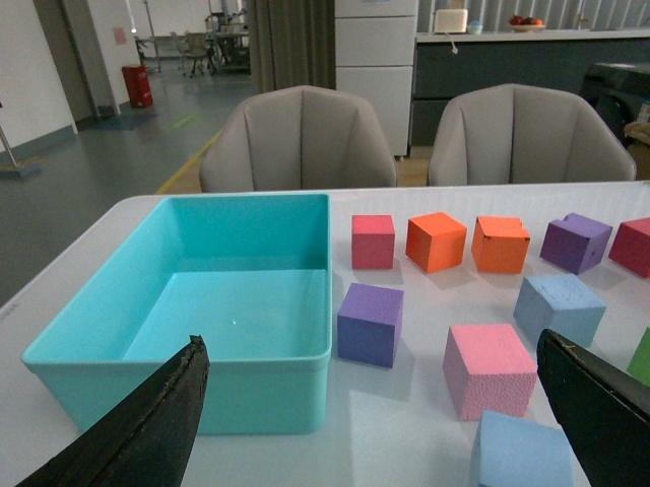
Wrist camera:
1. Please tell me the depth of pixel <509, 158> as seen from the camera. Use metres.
1.024 m.
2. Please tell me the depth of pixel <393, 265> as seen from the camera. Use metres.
0.595 m.
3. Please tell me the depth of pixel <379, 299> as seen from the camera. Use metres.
0.421 m.
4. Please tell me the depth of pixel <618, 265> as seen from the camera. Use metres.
0.579 m.
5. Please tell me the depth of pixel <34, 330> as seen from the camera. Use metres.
0.494 m.
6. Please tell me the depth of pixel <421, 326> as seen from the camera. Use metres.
0.480 m.
